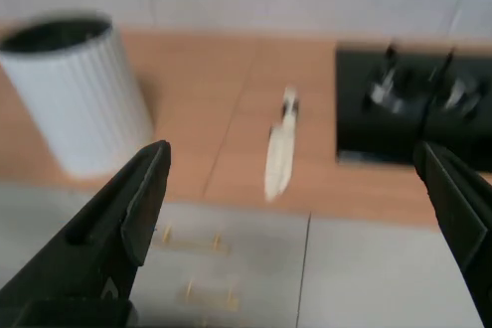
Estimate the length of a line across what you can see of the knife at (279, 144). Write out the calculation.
Actual size ≈ 3.9 cm
Opposite edges: (269, 143), (293, 146)
Size in pixels = √((293 - 269)² + (146 - 143)²) = 24 px
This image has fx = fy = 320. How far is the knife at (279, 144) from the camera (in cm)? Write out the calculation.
Depth = focal length · actual size / size in pixels = 320 · 3.9 / 24 = 52.0 cm
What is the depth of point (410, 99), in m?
0.631
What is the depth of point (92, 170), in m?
0.509
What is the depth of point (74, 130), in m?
0.453
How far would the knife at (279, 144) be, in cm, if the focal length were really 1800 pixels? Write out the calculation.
Depth = focal length · actual size / size in pixels = 1800 · 3.9 / 24 = 292.5 cm
